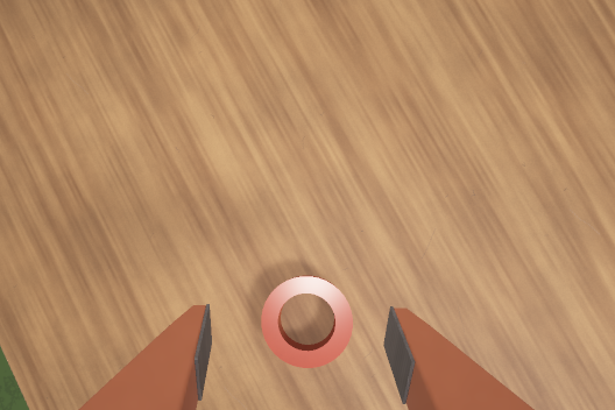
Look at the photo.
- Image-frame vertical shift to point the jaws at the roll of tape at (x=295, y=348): down
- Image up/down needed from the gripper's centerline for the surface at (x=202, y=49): up
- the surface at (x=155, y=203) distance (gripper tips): 16.0 centimeters
